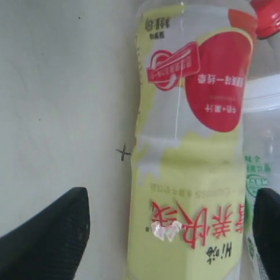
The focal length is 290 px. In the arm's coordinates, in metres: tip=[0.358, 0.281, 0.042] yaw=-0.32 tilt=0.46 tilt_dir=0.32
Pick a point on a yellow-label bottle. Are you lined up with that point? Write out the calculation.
Yellow-label bottle: pixel (189, 175)
Where the gripper would land: (172, 207)
Error right in the picture ≈ 0.007 m
Error up in the picture ≈ 0.014 m
Picture right, in the arm's axes = (cos(yaw), sin(yaw)) = (cos(-0.32), sin(-0.32)) = (0.949, -0.315)
Picture up, in the arm's axes = (-sin(yaw), cos(yaw)) = (0.315, 0.949)
Move = error right * picture right + error up * picture up = 0.007 * (0.949, -0.315) + 0.014 * (0.315, 0.949) = (0.011, 0.011) m
Target = tip + move = (0.358, 0.281) + (0.011, 0.011) = (0.369, 0.292) m
Distance to move = sqrt(0.011^2 + 0.011^2) = 0.016 m
Lined up (within 0.02 m)? 0.016 < 0.02, so yes
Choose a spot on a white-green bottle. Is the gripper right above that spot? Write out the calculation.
White-green bottle: pixel (277, 175)
Where the gripper would land: (172, 207)
Error right in the picture ≈ 0.061 m
Error up in the picture ≈ 0.007 m
Picture right, in the arm's axes = (cos(yaw), sin(yaw)) = (cos(-0.32), sin(-0.32)) = (0.949, -0.315)
Picture up, in the arm's axes = (-sin(yaw), cos(yaw)) = (0.315, 0.949)
Move = error right * picture right + error up * picture up = 0.061 * (0.949, -0.315) + 0.007 * (0.315, 0.949) = (0.060, -0.013) m
Target = tip + move = (0.358, 0.281) + (0.060, -0.013) = (0.418, 0.268) m
Distance to move = sqrt(0.060^2 + (-0.013)^2) = 0.061 m
Lined up (within 0.02 m)? 0.061 >= 0.02, so no
